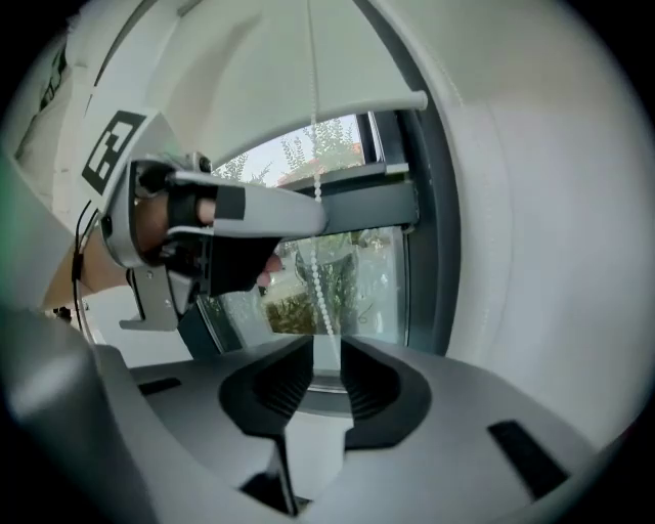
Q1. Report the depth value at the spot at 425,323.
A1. 23.3 centimetres

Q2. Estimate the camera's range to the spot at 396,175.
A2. 20.5 centimetres

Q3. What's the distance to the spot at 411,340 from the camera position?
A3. 31.8 centimetres

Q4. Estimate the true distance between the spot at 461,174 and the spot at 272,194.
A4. 20.5 centimetres

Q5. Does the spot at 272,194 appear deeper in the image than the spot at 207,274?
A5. no

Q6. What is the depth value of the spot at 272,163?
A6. 44.4 centimetres

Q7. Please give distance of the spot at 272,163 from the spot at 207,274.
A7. 46.8 centimetres

